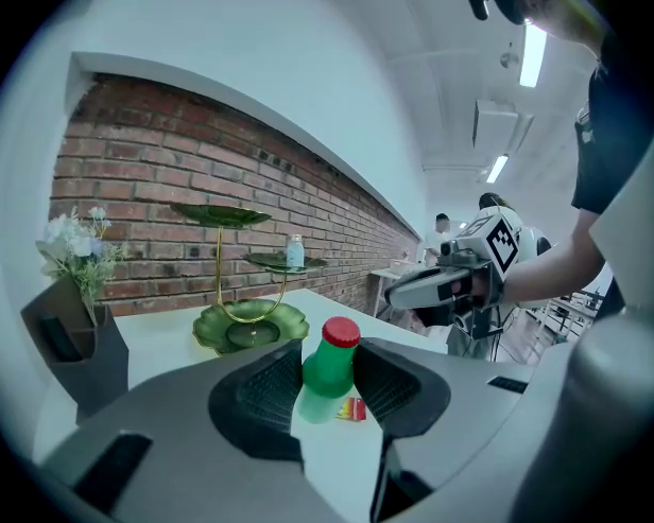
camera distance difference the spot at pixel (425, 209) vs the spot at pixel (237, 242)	288 centimeters
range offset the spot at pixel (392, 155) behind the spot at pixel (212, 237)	82 centimeters
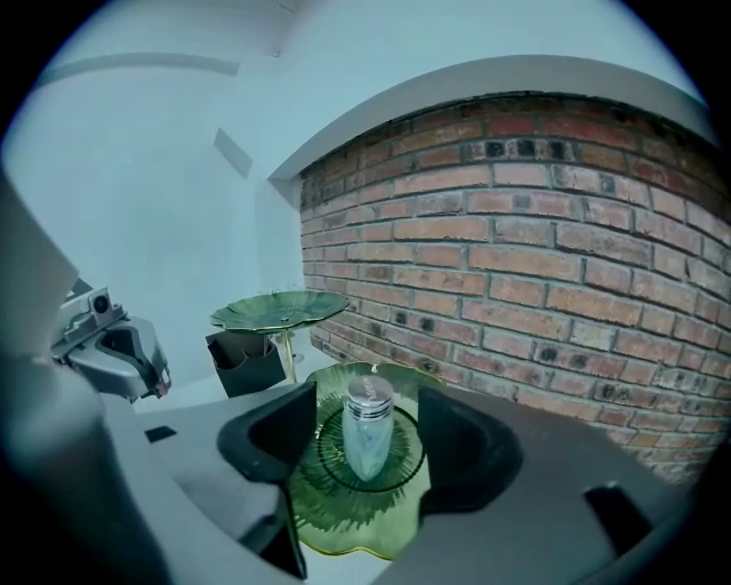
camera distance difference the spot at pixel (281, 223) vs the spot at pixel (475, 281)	33 centimeters
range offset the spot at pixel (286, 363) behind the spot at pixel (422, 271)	7 centimeters
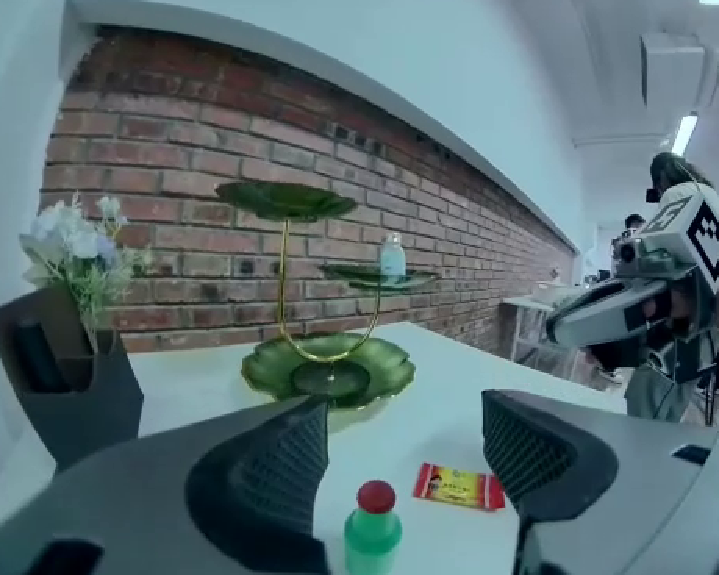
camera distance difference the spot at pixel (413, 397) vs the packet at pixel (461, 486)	16 centimeters
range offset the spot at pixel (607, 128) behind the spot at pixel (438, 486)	149 centimeters
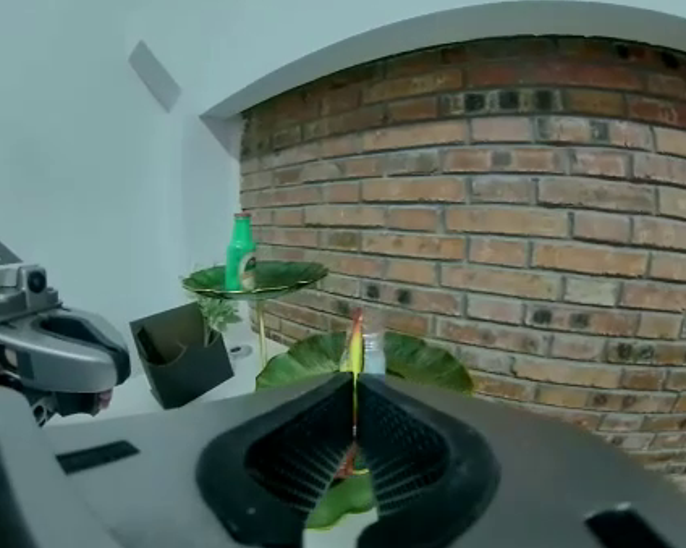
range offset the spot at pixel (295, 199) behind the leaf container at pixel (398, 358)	38 centimeters
